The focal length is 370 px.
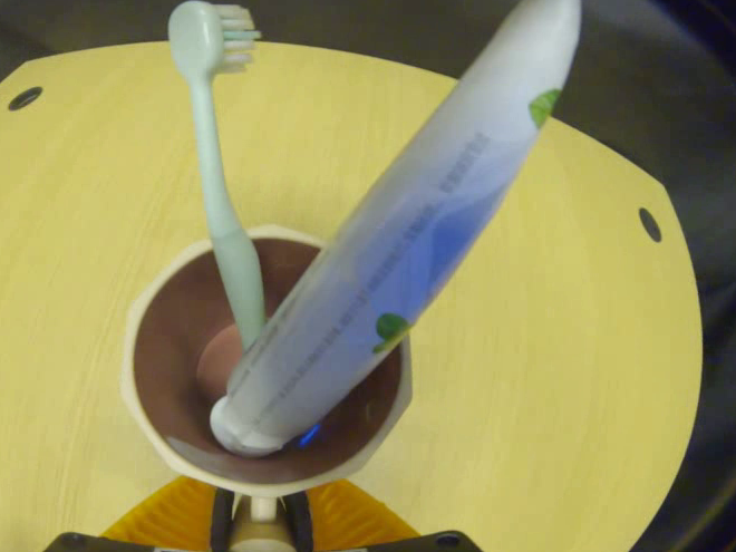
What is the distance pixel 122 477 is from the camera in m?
0.12

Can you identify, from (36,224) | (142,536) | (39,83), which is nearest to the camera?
(142,536)

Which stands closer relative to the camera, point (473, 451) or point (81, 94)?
point (473, 451)

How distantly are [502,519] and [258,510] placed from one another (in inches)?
6.78

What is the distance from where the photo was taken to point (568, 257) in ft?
0.83

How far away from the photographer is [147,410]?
68 mm

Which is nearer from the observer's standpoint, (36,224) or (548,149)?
(36,224)

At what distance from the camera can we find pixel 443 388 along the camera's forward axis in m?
0.18

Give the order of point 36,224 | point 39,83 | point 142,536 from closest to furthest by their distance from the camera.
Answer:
point 142,536, point 36,224, point 39,83

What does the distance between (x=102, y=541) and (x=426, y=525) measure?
16.7cm

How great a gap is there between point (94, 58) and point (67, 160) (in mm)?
216

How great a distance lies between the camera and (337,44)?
32.9cm

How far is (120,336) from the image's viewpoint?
151mm

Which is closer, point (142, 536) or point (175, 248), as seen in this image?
point (142, 536)

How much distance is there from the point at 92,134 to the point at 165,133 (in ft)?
0.23

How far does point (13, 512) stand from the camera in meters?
0.08

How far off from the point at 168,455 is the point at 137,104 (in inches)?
12.42

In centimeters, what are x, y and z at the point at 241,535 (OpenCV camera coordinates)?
(-2.7, 7.7, 6.5)

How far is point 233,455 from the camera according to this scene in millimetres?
86

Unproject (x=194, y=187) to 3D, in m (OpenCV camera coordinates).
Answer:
(-0.106, -0.066, 0.201)

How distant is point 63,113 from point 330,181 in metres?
0.27

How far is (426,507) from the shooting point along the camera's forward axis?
15.4 centimetres

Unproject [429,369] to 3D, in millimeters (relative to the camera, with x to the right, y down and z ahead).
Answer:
(36, 56, 186)
